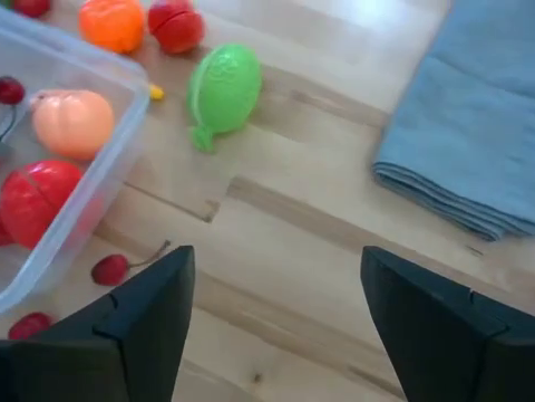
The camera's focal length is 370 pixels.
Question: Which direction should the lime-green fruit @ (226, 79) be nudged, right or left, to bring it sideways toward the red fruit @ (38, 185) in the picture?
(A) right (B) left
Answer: (B)

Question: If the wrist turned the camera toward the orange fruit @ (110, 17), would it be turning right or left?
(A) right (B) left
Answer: (B)

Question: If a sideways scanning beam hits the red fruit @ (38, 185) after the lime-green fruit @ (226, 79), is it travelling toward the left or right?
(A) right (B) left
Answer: (B)

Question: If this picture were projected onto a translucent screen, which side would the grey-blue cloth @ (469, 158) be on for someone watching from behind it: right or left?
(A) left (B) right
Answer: (A)

